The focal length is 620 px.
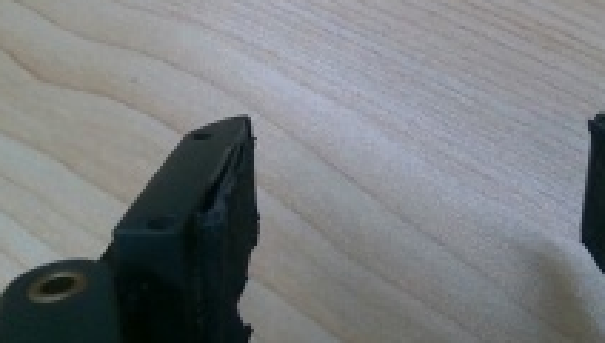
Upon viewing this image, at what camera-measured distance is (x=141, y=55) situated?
0.511 feet

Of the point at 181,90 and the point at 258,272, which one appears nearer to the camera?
the point at 258,272

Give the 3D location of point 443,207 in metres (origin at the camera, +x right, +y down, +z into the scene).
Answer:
(0.029, 0.007, 0.127)

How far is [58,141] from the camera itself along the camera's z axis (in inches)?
5.86

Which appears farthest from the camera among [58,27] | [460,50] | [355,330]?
[58,27]

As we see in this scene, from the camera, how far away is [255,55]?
0.150 m

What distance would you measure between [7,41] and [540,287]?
0.141 meters

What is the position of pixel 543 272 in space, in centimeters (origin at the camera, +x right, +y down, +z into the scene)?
(4.7, 2.0, 11.8)

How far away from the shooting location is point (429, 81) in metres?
0.139

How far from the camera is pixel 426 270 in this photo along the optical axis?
0.122 metres

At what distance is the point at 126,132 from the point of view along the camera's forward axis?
0.481 ft

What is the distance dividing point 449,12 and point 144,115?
0.076 metres

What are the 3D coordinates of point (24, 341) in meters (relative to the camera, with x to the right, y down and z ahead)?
(-0.025, 0.015, 0.060)

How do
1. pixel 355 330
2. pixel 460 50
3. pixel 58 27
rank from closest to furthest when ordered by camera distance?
pixel 355 330 → pixel 460 50 → pixel 58 27

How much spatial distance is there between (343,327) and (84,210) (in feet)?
0.203

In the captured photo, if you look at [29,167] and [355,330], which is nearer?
[355,330]

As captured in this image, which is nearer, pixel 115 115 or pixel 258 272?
pixel 258 272

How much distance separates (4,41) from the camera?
0.165 metres

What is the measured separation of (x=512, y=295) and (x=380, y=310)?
0.083 feet

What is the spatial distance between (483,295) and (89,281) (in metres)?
0.077

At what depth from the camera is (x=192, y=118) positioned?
145 mm

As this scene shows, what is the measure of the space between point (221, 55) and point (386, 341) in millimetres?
77

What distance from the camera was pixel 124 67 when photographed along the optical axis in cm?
15.5
